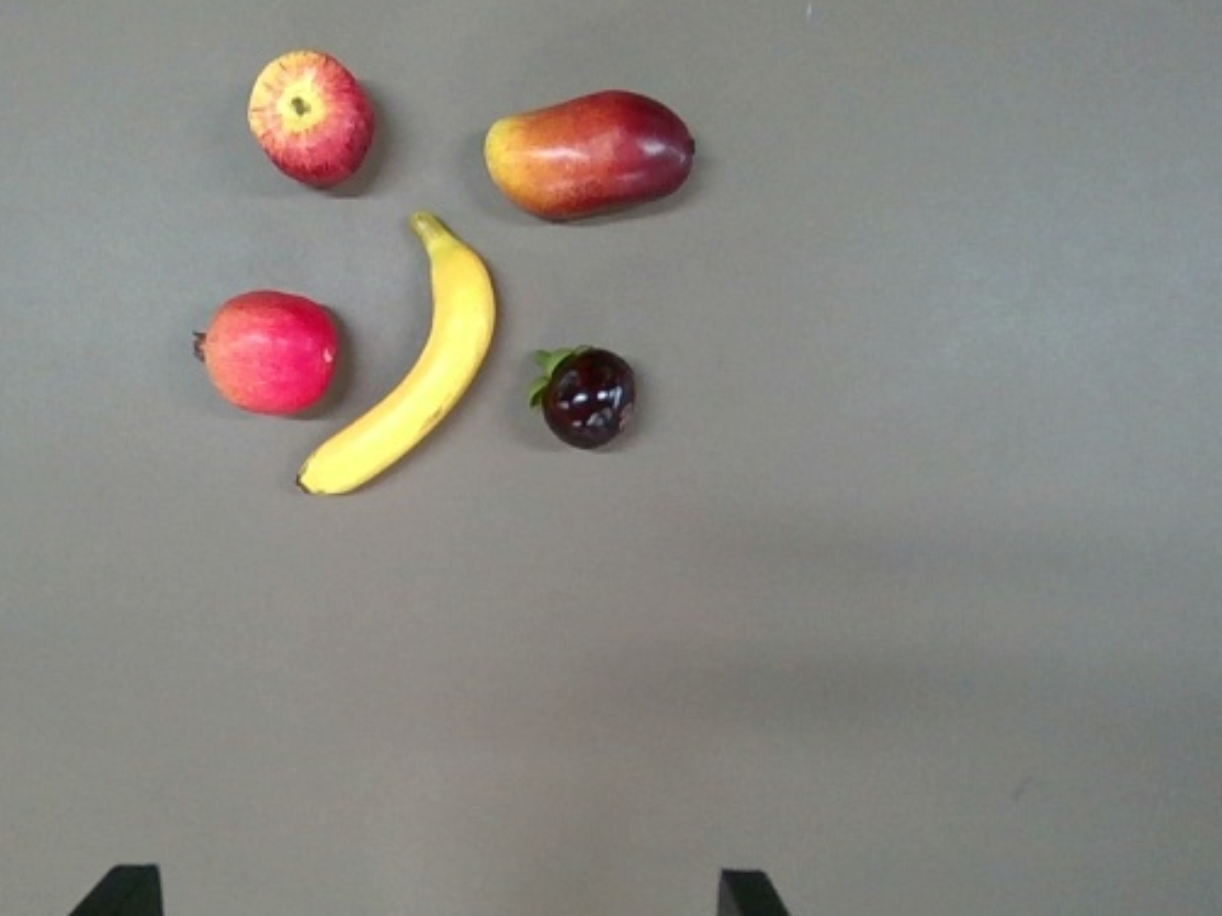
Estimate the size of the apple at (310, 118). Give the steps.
Real span ≈ 6.8 cm
Edge pixels: (269, 160), (353, 76)
Span in the image = sqrt((353 - 269)^2 + (160 - 76)^2) = 119 px
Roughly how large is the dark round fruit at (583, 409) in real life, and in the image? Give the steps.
Real span ≈ 6.0 cm
Edge pixels: (568, 444), (609, 353)
Span in the image = sqrt((609 - 568)^2 + (444 - 353)^2) = 100 px
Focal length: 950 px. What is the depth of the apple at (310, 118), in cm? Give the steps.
Distance = focal length * real span / span in the image = 950 * 6.8 / 119 = 54.3 cm
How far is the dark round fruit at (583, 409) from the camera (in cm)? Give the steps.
Distance = focal length * real span / span in the image = 950 * 6.0 / 100 = 57.0 cm
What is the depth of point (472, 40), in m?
0.578
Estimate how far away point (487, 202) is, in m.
0.596
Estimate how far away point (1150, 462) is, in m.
0.603
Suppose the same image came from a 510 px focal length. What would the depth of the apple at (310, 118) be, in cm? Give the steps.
Distance = focal length * real span / span in the image = 510 * 6.8 / 119 = 29.1 cm
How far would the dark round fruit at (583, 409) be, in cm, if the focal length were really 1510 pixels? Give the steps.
Distance = focal length * real span / span in the image = 1510 * 6.0 / 100 = 90.6 cm
